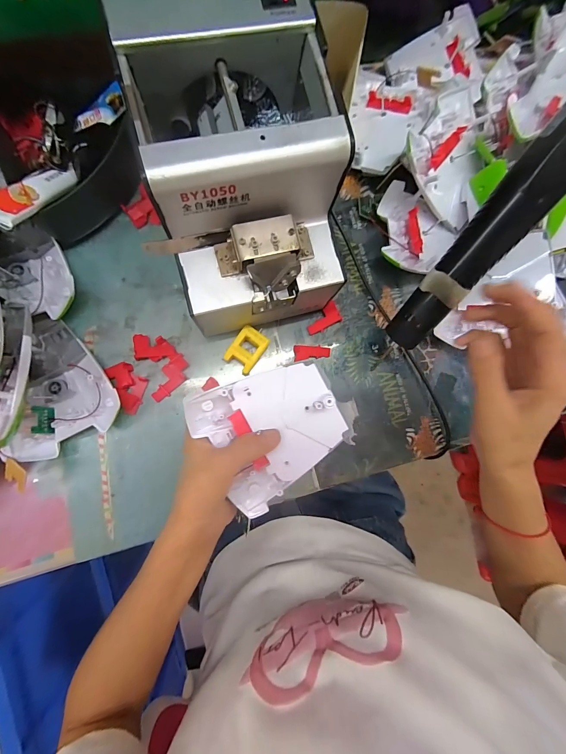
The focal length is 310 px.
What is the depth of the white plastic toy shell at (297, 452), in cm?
23.2
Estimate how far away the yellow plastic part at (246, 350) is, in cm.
30.3
